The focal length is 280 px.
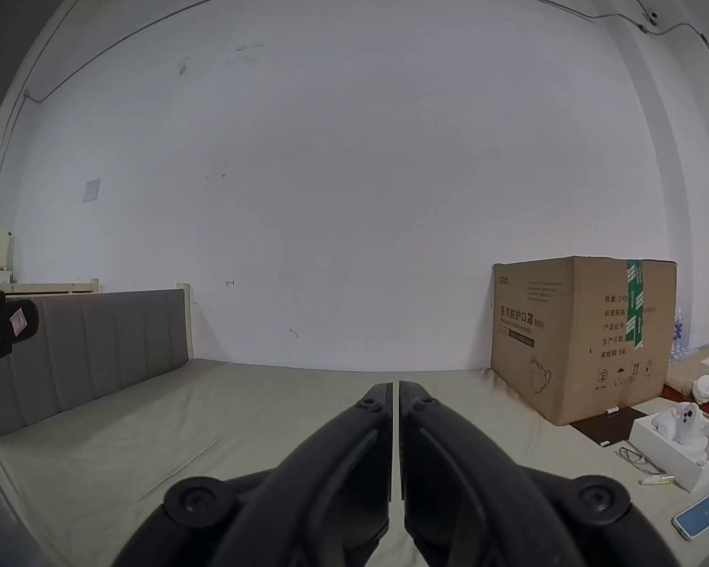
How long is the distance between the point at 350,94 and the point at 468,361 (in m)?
1.45

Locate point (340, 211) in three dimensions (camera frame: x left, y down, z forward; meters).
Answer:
(0.069, -0.323, 1.240)

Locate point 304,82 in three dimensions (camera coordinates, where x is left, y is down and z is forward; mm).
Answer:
(304, -1072, 1246)

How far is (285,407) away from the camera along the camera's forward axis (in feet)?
2.78

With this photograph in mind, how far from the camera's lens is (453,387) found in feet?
3.26

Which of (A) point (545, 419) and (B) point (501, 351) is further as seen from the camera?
(B) point (501, 351)

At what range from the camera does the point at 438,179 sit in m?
1.19

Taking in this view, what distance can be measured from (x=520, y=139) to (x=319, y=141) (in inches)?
40.26

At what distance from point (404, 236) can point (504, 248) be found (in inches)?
18.82

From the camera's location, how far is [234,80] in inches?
50.85

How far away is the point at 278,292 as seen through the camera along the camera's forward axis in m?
1.28

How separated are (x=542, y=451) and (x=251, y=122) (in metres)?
1.79

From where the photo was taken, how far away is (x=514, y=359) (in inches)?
36.70

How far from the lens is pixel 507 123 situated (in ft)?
3.71

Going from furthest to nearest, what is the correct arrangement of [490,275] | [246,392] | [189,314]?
[189,314] → [490,275] → [246,392]

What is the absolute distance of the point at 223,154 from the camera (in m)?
1.30

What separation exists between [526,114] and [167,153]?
6.781 ft

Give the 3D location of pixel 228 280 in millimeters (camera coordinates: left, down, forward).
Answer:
(621, -11, 1304)

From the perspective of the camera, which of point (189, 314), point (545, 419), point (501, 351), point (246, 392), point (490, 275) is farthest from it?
point (189, 314)

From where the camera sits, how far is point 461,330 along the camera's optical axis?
1.20 m

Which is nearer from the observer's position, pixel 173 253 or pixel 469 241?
pixel 469 241

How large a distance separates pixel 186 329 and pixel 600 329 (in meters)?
1.69

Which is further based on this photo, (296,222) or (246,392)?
(296,222)
